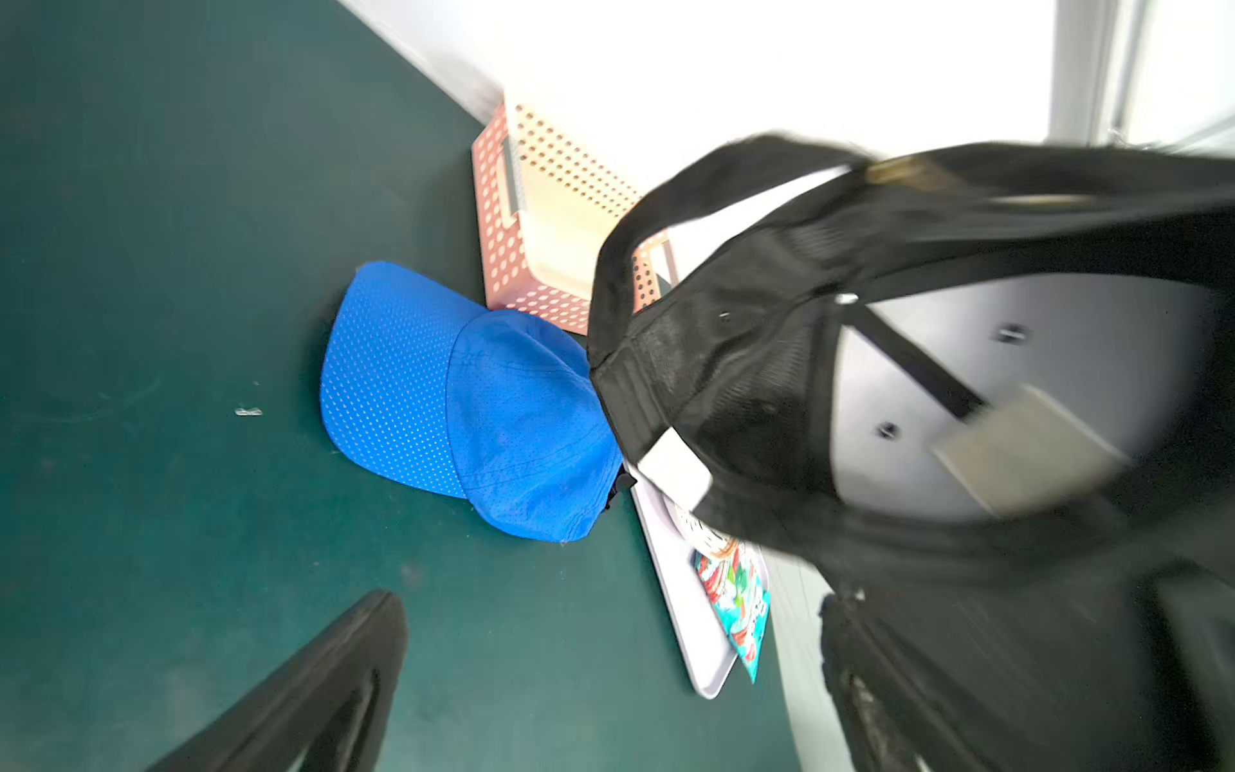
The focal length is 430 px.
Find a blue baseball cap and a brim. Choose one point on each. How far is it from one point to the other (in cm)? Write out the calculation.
Blue baseball cap: pixel (460, 406), depth ≈ 33.0 cm
Brim: pixel (401, 323), depth ≈ 31.7 cm
Gap in the image plane ≈ 7.0 cm
Depth gap = 33.0 - 31.7 = 1.3 cm
Distance = √(gap in the image plane² + depth gap²) = √(7.0² + 1.3²) = 7.1 cm
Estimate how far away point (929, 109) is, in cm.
53.8
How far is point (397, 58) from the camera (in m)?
0.438
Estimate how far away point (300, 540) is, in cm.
26.5
